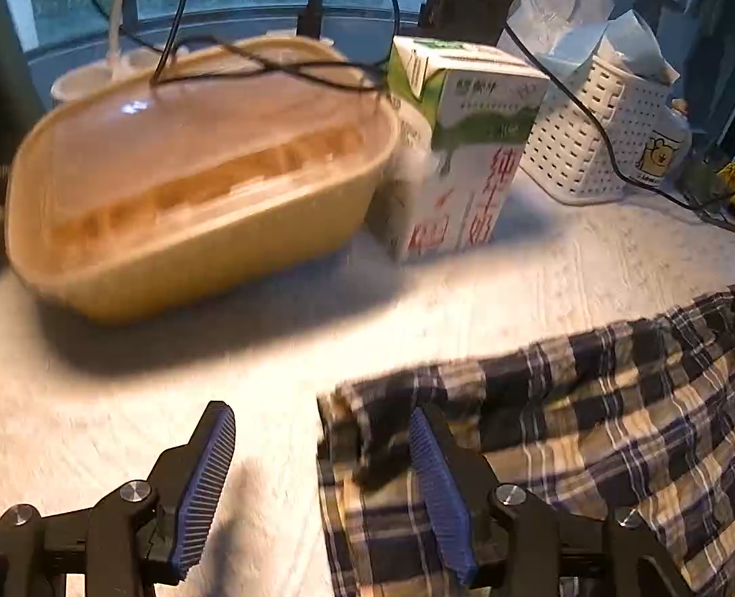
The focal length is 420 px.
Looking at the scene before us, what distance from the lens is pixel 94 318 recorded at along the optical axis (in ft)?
0.486

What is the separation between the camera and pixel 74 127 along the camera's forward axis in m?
0.139

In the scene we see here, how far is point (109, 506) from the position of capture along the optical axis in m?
0.063

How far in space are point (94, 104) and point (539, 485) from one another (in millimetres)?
248

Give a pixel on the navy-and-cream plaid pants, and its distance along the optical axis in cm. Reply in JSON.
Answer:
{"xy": [628, 435], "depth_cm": 15.1}

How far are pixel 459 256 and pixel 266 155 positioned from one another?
0.123 metres

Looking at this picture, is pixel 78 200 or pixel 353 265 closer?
pixel 78 200

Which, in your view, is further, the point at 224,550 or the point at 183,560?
the point at 224,550

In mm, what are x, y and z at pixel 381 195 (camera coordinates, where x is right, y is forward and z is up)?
(8, 203, 51)

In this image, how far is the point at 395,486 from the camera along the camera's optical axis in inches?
5.13

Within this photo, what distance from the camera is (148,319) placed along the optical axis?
0.163m

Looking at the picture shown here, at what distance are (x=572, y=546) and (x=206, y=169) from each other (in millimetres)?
156

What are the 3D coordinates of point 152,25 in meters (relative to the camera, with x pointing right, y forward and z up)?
(-0.800, 1.198, 1.079)

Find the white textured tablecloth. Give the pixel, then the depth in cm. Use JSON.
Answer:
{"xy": [69, 435], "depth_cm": 12.3}

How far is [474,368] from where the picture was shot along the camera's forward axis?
6.02 inches

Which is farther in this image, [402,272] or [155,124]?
[402,272]

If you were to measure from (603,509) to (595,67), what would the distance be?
0.249 metres

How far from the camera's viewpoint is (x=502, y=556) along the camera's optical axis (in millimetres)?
63

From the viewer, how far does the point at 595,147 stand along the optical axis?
0.246 meters
